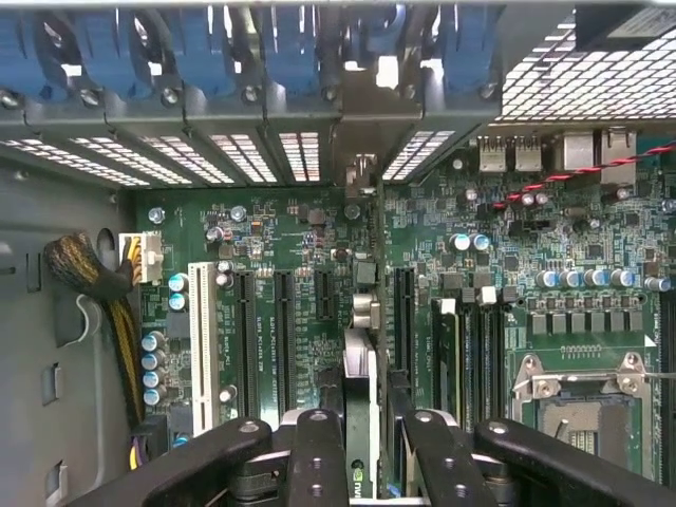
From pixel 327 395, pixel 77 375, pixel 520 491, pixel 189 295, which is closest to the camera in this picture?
pixel 520 491

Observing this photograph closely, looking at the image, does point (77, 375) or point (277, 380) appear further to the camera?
point (277, 380)

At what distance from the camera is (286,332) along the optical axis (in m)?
0.215

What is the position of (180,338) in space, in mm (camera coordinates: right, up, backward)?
(-81, -41, -214)

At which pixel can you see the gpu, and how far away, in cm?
[359,381], 13.9 cm

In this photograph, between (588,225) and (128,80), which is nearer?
(128,80)

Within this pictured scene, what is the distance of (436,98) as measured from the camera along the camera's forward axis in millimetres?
109

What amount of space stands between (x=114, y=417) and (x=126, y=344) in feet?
0.118

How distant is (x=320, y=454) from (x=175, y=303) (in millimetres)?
144

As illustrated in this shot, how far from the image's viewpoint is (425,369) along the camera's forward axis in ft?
0.718

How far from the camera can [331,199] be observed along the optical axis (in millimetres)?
217

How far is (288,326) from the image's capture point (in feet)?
0.706

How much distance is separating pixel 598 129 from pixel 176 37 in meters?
0.185

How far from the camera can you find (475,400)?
8.60 inches

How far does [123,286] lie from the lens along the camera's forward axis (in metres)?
0.164

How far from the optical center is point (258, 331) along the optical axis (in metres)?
0.216

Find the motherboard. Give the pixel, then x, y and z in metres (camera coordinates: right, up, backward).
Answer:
(507, 286), at (0.082, -0.014, -0.200)

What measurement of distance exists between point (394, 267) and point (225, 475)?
0.475 feet

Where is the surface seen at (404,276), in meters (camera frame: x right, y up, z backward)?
(0.034, -0.009, -0.212)
